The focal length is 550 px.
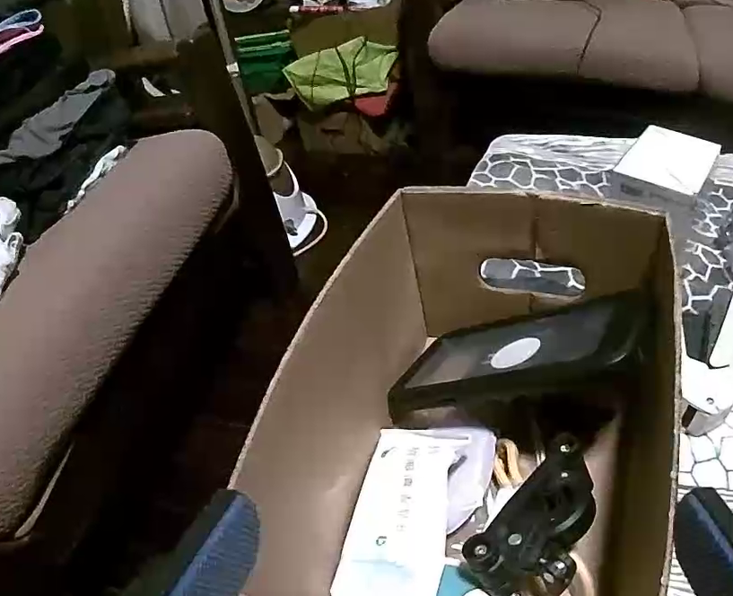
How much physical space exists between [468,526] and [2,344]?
604 millimetres

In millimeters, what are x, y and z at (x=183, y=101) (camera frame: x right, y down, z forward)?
(-339, -352, 922)

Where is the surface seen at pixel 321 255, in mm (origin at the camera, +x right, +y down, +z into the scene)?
(-109, -103, 1340)

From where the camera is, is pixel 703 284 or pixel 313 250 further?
pixel 313 250

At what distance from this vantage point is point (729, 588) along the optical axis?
0.07 metres

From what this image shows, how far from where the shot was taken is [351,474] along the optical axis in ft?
1.17

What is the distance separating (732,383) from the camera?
35.0cm

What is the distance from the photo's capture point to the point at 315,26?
1425 mm

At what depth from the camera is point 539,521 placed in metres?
0.28

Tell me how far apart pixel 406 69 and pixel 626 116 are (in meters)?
0.56

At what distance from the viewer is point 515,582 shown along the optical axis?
0.912ft

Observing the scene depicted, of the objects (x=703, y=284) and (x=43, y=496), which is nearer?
(x=703, y=284)

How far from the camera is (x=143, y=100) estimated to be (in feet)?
3.18

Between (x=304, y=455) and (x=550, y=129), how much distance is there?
1.17 m

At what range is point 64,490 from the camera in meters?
0.63

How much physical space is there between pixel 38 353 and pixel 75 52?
0.56 meters

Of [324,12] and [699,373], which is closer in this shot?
[699,373]
